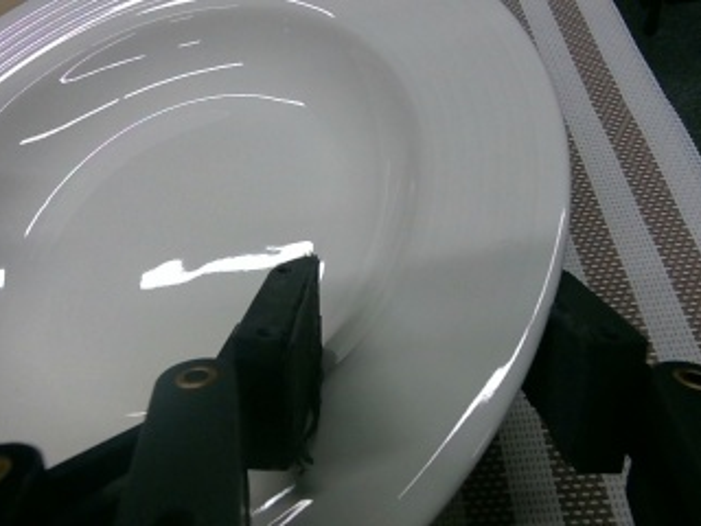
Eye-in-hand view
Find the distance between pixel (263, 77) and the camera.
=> 163 mm
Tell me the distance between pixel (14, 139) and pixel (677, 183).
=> 222 mm
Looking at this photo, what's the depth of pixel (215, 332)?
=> 119 mm
